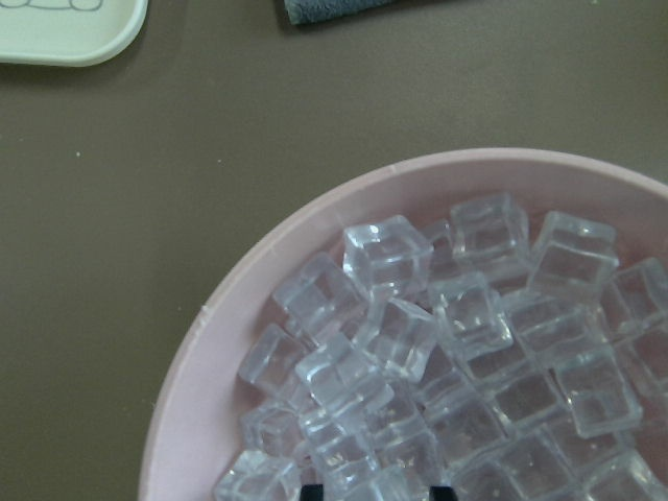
Quick one: depth of point (240, 335)?
16 centimeters
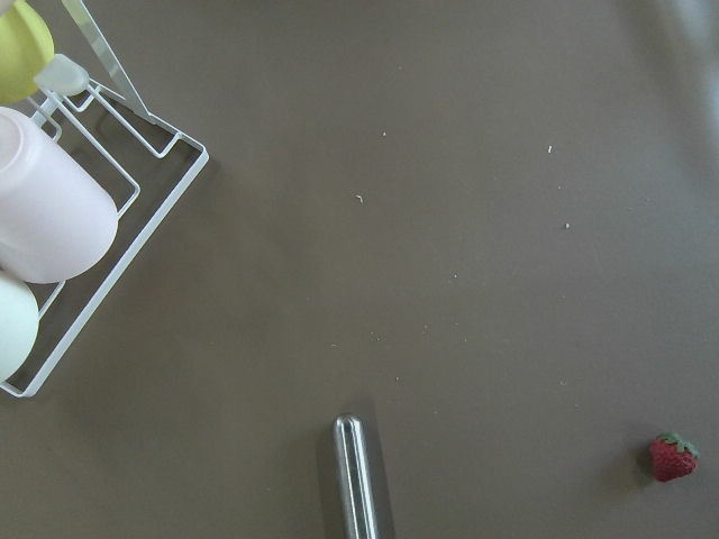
Quick one: depth of point (15, 378)?
38 centimeters
